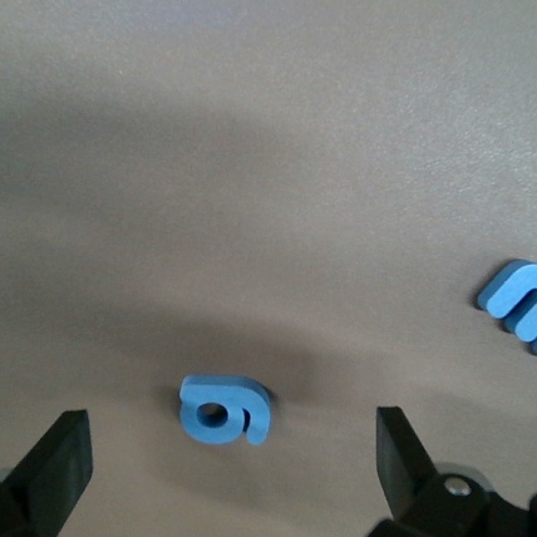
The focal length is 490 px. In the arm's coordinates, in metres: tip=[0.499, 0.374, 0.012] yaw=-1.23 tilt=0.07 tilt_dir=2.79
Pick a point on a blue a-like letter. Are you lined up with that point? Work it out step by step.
Blue a-like letter: at (225, 409)
Where the gripper would land: (236, 400)
Error right in the image ~ -0.005 m
Error up in the image ~ -0.008 m
Image right, in the arm's axes = (cos(yaw), sin(yaw)) = (cos(-1.23), sin(-1.23)) = (0.334, -0.942)
Image up, in the arm's axes = (-sin(yaw), cos(yaw)) = (0.942, 0.334)
Move = error right * image right + error up * image up = -0.005 * (0.334, -0.942) + (-0.008) * (0.942, 0.334) = (-0.009, 0.002) m
Goal = tip + move = (0.499, 0.374) + (-0.009, 0.002) = (0.490, 0.376) m
Distance to move = sqrt((-0.009)**2 + 0.002**2) = 0.009 m
Lined up (within 0.02 m)? 0.009 < 0.02, so yes
